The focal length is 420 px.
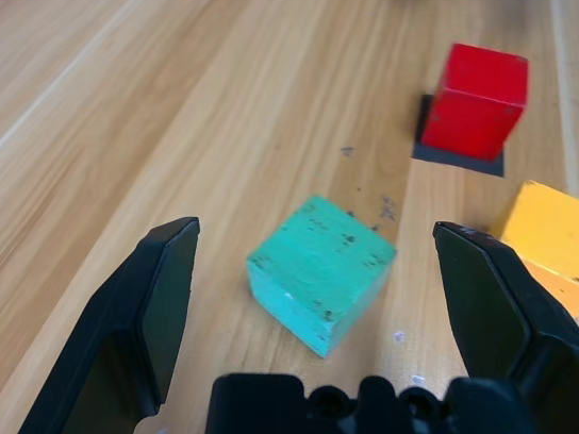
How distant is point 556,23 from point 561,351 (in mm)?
320

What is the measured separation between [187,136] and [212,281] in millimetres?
95

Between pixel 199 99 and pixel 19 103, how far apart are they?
0.368 ft

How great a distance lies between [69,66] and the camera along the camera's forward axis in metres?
0.28

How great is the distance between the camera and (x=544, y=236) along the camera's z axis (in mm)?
158

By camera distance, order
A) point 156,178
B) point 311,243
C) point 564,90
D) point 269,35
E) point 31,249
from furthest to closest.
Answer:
point 269,35
point 564,90
point 156,178
point 31,249
point 311,243

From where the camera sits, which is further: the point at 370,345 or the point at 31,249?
the point at 31,249

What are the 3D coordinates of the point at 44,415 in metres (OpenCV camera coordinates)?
(-0.036, 0.029, 0.061)

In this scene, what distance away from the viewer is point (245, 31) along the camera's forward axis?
11.90 inches

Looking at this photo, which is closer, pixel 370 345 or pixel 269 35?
pixel 370 345

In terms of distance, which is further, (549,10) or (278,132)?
(549,10)

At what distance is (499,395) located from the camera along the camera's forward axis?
6.1 centimetres

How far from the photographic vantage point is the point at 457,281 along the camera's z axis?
0.11 m

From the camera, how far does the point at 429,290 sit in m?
0.19

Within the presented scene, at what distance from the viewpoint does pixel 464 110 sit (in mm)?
211

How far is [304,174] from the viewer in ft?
0.75

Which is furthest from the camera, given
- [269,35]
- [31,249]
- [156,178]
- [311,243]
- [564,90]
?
[269,35]

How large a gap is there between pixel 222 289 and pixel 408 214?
3.90 inches

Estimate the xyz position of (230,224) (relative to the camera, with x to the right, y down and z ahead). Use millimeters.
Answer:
(-29, 4, 210)

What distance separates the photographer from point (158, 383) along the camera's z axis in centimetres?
8.3

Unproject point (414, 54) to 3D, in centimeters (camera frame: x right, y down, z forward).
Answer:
(8.6, -11.1, 28.5)

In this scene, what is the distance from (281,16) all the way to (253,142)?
12.9cm

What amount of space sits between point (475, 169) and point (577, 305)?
9.6 centimetres
